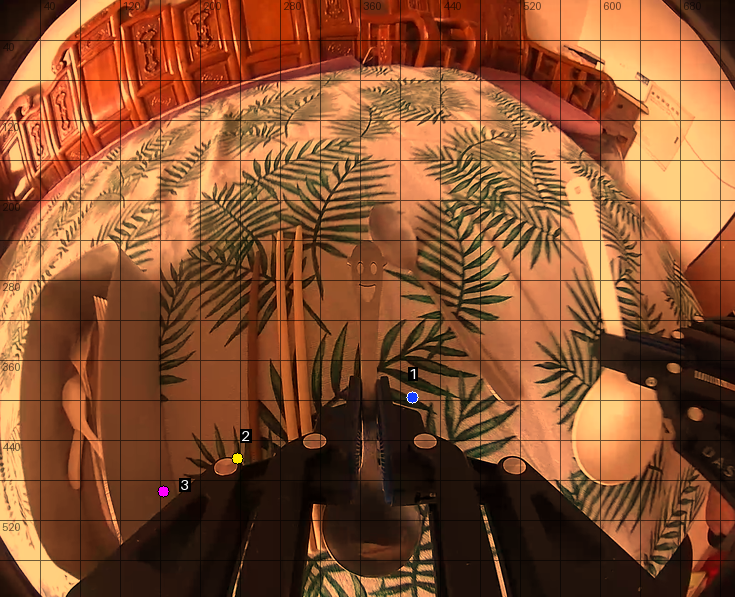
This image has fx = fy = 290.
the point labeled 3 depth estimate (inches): 3.7
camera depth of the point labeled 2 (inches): 4.7
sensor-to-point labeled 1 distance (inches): 5.5
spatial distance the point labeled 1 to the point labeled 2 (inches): 3.8
